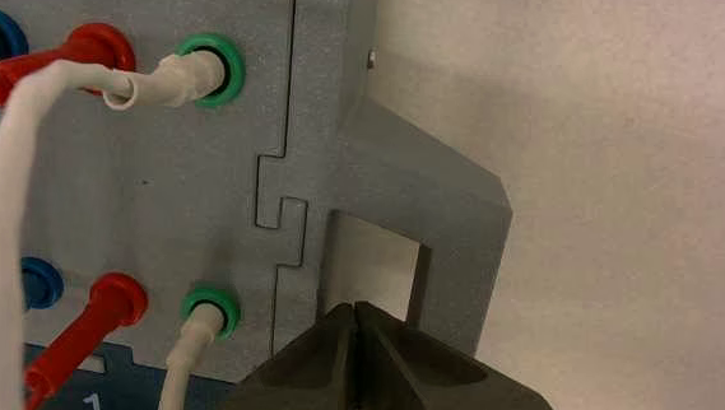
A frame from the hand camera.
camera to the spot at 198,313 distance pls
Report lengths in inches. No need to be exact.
Its depth is about 5 inches.
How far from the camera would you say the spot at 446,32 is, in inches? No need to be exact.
About 5 inches from the camera.
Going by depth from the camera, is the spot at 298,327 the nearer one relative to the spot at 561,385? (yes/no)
yes
